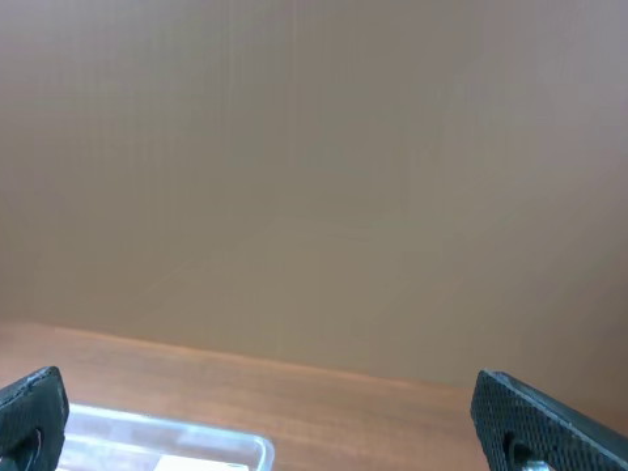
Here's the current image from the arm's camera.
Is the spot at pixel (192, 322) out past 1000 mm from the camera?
No.
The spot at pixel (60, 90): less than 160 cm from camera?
Yes.
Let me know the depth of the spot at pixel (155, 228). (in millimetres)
About 681 mm.
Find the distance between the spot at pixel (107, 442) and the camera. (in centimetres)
About 39.8 cm.
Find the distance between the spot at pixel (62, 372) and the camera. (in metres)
About 0.636 m.
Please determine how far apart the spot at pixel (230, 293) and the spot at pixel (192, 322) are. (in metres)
About 0.096 m.
